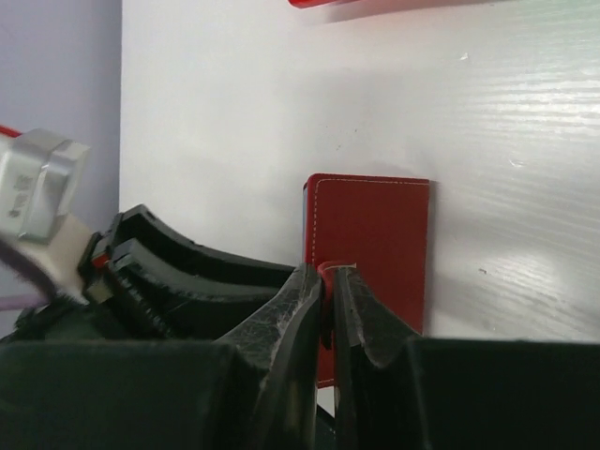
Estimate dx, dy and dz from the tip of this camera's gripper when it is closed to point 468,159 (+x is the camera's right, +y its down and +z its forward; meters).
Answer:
(0.077, -0.052, 0.054)

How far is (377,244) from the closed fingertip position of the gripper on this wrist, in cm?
6.5

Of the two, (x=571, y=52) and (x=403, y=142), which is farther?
(x=403, y=142)

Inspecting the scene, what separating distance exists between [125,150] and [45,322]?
45.1 cm

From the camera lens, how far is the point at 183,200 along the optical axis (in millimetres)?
467

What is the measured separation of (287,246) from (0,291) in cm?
52.0

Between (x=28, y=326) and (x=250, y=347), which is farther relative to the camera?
(x=28, y=326)

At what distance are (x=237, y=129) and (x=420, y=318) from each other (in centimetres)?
23.6

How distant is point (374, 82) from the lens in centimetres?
24.7

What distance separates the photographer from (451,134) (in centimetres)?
20.9

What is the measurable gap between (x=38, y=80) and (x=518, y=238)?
0.64m

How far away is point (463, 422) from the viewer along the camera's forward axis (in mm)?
29

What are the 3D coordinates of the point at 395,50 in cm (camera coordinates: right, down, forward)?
(5.6, -10.3, 23.3)

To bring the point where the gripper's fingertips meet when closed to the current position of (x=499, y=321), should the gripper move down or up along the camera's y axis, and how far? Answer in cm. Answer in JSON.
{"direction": "down", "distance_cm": 3.1}

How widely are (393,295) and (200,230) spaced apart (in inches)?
10.88

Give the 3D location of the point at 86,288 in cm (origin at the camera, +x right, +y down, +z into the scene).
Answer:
(-9.6, 2.9, 19.1)

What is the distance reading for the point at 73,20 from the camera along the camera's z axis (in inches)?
22.99

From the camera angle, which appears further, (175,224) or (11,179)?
(175,224)

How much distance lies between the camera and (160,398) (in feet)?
0.10

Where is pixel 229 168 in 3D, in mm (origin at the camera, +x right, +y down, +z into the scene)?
(-65, -53, 385)

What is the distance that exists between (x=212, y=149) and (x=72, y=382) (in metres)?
0.39

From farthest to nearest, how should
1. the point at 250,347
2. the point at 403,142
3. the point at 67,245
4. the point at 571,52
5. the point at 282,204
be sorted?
the point at 282,204, the point at 403,142, the point at 67,245, the point at 571,52, the point at 250,347

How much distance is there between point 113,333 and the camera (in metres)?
0.20

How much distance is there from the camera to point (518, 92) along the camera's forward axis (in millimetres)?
181

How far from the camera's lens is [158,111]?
0.50 m

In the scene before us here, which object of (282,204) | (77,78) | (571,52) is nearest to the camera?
(571,52)

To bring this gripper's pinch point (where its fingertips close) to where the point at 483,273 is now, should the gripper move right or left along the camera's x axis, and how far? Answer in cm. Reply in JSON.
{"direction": "right", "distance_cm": 8.4}
